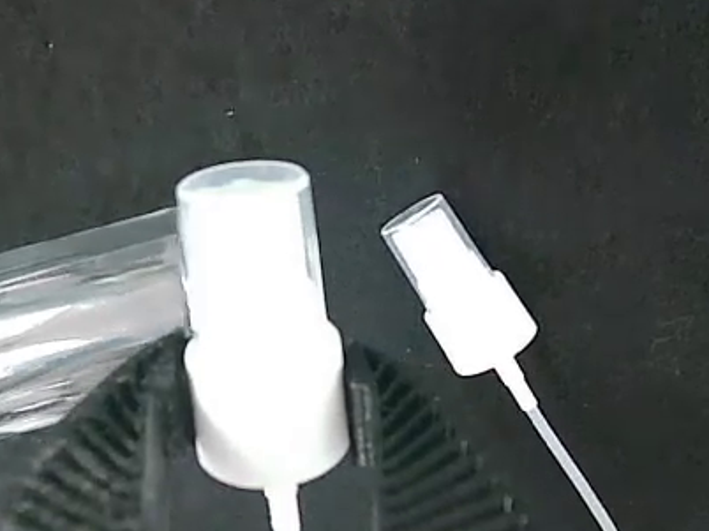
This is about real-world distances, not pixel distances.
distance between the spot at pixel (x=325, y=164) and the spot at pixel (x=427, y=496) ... 115 millimeters.
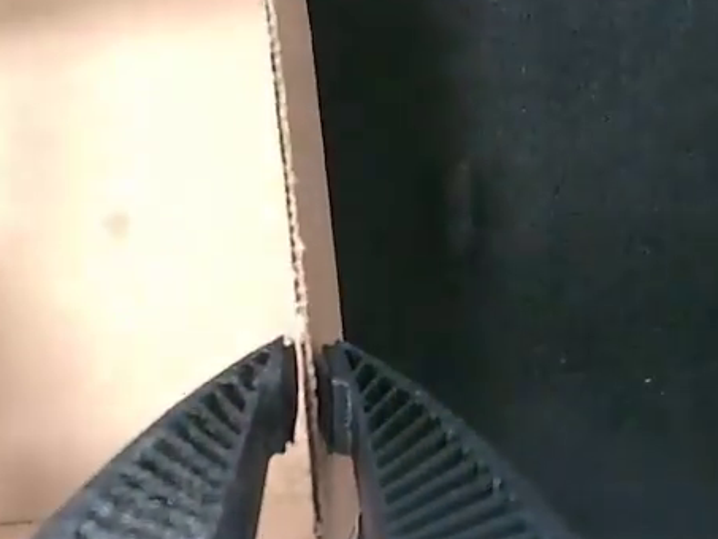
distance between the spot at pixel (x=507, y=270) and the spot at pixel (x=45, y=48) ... 131 millimeters.
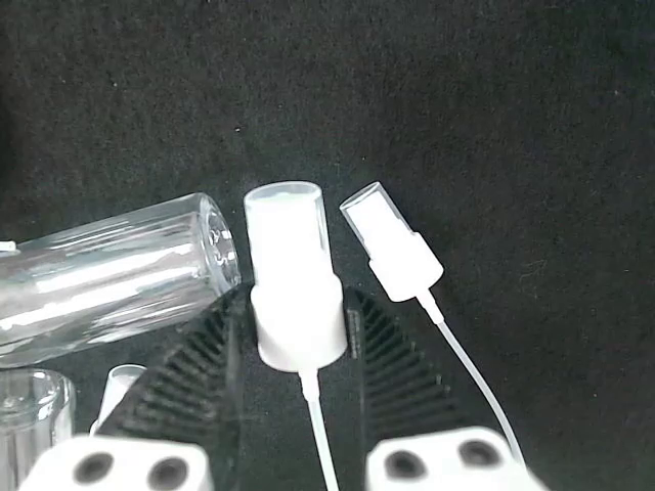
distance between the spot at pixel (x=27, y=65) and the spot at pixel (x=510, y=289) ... 200 millimeters.
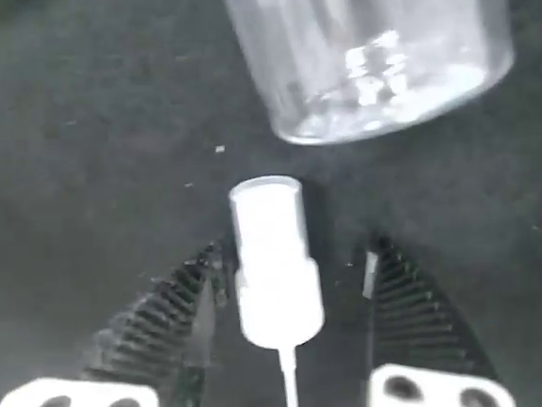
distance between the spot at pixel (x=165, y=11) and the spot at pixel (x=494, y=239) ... 103 millimeters.
